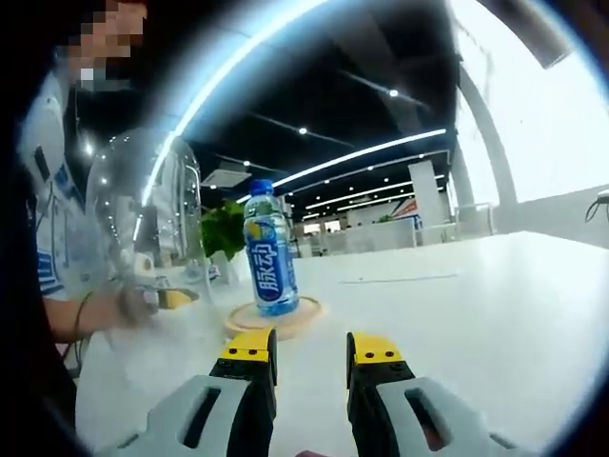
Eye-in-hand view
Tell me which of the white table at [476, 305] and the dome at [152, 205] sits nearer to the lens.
the dome

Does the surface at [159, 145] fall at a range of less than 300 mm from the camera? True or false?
true

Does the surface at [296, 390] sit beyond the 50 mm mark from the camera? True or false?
true

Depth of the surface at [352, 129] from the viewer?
3279 mm

